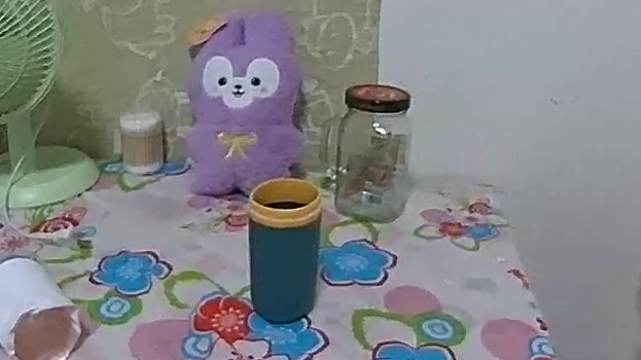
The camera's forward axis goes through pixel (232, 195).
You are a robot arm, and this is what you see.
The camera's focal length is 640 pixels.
Please provide the camera-relative position of the cup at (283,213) as an (x, y, z) triple in cm, using the convention x right, y down, z forward.
(4.0, 0.5, 48.2)

